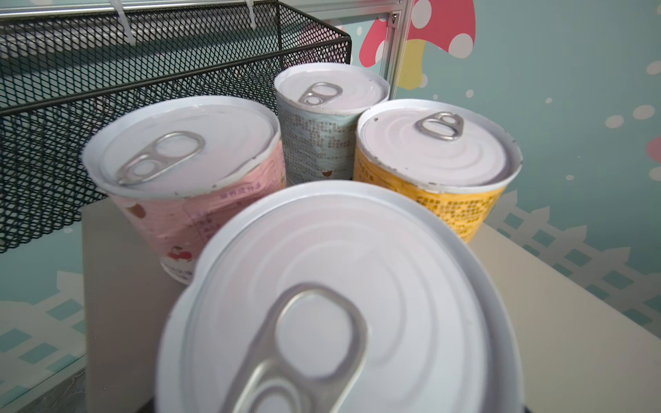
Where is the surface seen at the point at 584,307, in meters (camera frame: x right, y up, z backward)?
(0.129, -0.052, -0.119)

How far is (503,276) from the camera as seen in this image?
0.13 meters

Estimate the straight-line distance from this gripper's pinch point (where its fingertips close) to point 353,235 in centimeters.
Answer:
4.9

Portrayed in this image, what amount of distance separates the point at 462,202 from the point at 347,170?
75 millimetres

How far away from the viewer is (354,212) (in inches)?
2.92

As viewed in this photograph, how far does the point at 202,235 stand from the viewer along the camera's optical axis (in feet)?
0.31

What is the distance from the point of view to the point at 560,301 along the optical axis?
0.12m

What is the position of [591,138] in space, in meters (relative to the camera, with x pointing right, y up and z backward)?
(0.421, 0.092, -0.378)

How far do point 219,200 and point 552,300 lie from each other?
0.17 meters

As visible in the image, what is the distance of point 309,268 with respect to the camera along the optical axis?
0.198ft

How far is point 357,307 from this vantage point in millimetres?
54

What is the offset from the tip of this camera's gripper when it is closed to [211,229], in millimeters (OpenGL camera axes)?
(-50, 39, -1)

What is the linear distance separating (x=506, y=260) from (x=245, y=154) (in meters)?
0.15

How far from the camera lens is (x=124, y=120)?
0.343 ft

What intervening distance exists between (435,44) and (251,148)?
21.60 inches

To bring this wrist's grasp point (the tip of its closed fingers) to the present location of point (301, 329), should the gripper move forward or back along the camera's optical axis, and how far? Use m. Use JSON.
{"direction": "back", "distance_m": 0.044}

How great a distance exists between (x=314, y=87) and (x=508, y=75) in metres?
0.46

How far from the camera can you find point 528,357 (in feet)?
0.34

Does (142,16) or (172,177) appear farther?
(142,16)

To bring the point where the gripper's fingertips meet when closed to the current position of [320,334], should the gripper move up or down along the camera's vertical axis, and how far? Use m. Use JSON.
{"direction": "up", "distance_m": 0.024}

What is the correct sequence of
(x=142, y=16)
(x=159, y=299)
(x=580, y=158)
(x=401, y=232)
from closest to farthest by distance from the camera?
(x=401, y=232)
(x=159, y=299)
(x=142, y=16)
(x=580, y=158)

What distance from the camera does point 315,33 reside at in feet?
0.93

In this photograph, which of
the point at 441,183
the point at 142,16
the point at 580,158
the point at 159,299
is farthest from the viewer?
the point at 580,158

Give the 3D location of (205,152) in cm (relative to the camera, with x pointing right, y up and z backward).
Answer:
(-5.3, 1.8, -9.5)

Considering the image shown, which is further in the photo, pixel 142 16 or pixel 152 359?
pixel 142 16

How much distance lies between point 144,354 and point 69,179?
5.32 inches

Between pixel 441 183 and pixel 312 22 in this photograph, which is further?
pixel 312 22
